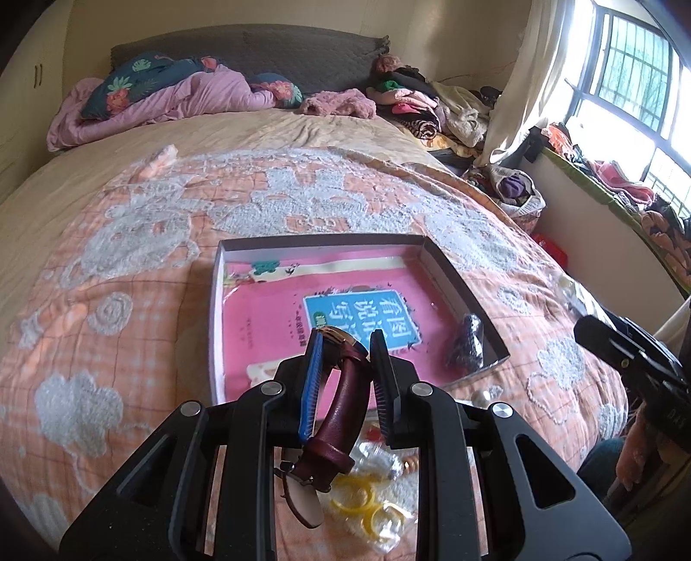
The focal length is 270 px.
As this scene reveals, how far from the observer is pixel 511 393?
0.829 ft

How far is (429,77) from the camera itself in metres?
1.711

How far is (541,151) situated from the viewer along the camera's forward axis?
4.470ft

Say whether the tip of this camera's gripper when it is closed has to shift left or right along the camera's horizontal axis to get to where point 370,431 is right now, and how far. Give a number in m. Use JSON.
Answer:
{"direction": "right", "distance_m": 0.022}

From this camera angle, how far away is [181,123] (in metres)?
0.892

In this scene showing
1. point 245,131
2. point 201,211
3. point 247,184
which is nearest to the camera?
point 201,211

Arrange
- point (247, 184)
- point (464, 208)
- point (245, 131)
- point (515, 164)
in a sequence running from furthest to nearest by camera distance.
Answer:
point (515, 164)
point (245, 131)
point (464, 208)
point (247, 184)

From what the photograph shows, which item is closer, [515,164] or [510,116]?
[510,116]

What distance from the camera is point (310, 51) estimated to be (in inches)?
53.47

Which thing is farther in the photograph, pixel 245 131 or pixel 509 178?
pixel 509 178

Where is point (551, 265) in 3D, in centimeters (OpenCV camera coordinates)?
(46.5, -2.1, 46.6)

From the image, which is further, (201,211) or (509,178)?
(509,178)

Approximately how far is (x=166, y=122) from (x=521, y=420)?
1.490 meters

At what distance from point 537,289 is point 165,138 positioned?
1.197 m

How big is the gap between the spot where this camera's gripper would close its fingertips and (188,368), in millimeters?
182

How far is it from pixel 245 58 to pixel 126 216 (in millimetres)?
1657

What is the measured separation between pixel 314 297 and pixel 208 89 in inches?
51.01

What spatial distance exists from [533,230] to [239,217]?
1.834 metres

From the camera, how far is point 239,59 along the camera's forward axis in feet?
4.100

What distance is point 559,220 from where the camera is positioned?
1.307 meters

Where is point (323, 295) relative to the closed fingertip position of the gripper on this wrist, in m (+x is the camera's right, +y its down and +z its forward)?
(-0.025, -0.011, 0.181)

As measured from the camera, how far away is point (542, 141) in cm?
132.4

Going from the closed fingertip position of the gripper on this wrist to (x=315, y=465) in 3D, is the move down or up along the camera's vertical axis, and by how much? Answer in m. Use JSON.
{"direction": "down", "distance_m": 0.027}

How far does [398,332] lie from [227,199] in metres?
0.370

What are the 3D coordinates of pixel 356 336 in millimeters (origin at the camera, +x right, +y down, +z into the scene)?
(12, 66, 279)

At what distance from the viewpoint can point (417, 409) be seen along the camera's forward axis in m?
0.072

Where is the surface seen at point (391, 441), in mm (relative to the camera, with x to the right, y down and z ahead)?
(13, 47, 64)
